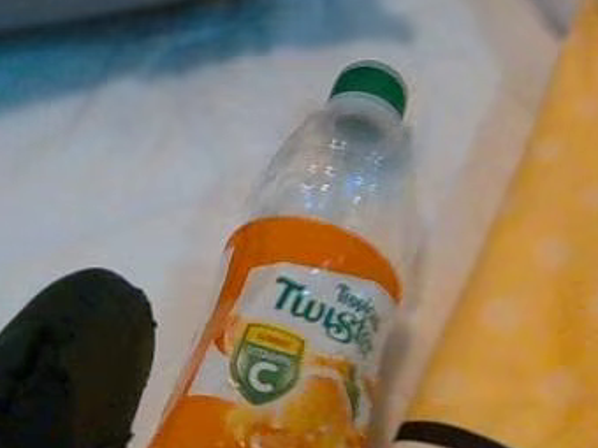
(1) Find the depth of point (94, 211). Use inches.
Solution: Approx. 9.9 in.
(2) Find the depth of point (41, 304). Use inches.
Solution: Approx. 3.3 in.
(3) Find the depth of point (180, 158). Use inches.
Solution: Approx. 10.5 in.
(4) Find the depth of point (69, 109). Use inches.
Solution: Approx. 11.1 in.
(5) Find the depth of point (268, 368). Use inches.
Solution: Approx. 6.8 in.
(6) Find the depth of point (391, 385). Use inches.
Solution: Approx. 8.4 in.
